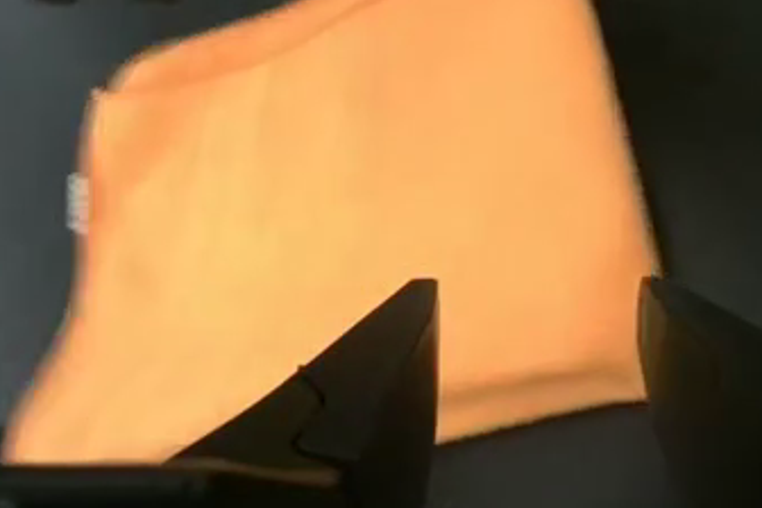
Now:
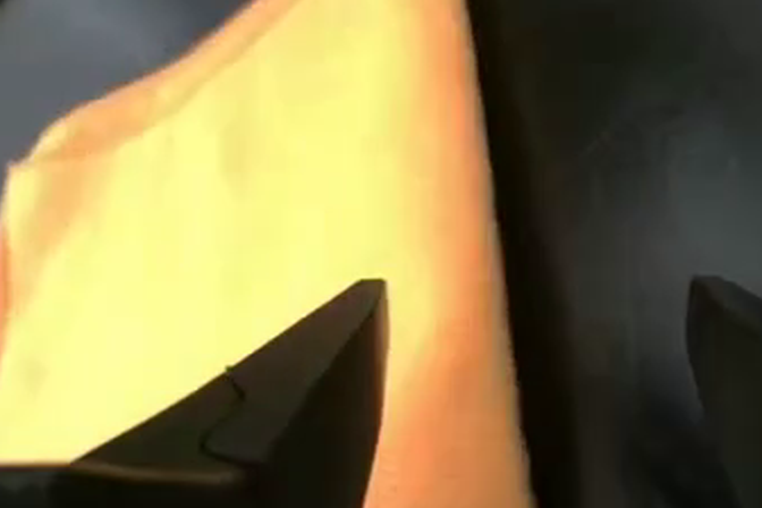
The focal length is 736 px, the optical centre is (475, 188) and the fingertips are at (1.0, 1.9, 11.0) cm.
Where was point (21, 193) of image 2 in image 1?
[109, 121]
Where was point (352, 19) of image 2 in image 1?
out of view
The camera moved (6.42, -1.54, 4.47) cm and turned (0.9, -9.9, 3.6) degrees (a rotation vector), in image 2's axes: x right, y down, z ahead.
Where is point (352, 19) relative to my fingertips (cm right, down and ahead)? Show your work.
Match in image 1: out of view, so can't triangulate
Depth by eye ≈ 18.5 cm
Right of the camera = (x - centre x) × depth / focal length = (352 - 475) × 18.5 / 736 = -3.1 cm
Down from the camera = (y - centre y) × depth / focal length = (19 - 188) × 18.5 / 736 = -4.2 cm
From the fingertips = (right, down, depth) - fingertips = (-3.1, -4.2, 18.5) - (1.0, 1.9, 11.0) = (-4.1, -6.1, 7.5) cm
Would the fingertips close on that exact spot? no
